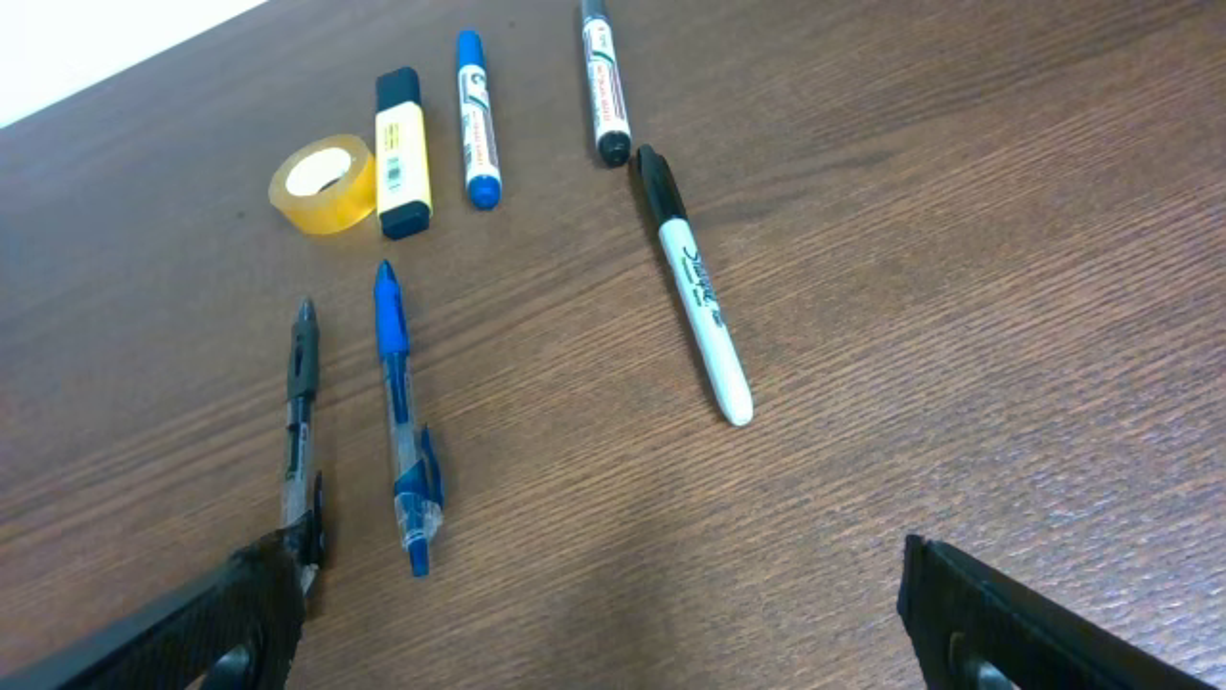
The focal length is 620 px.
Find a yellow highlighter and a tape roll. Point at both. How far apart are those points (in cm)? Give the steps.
Yellow highlighter: pixel (403, 171), depth ≈ 30.0 cm
Tape roll: pixel (320, 188), depth ≈ 30.9 cm
Gap in the image plane ≈ 4.5 cm
Depth gap = 30.9 - 30.0 = 0.9 cm
Total distance = √(gap in the image plane² + depth gap²) = √(4.5² + 0.9²) = 4.6 cm
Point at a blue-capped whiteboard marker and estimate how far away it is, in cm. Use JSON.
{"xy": [483, 179], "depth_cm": 28.4}
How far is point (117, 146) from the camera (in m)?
0.43
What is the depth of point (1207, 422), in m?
0.17
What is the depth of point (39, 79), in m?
0.48
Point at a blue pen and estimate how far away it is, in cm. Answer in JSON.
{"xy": [414, 466], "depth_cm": 21.8}
